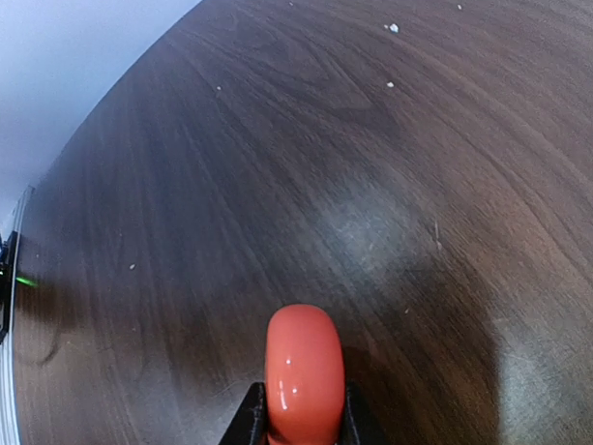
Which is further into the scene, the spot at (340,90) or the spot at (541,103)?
the spot at (340,90)
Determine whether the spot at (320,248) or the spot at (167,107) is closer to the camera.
Pretty sure it's the spot at (320,248).
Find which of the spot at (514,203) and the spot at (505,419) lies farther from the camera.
Probably the spot at (514,203).
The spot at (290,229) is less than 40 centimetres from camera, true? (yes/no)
Yes.
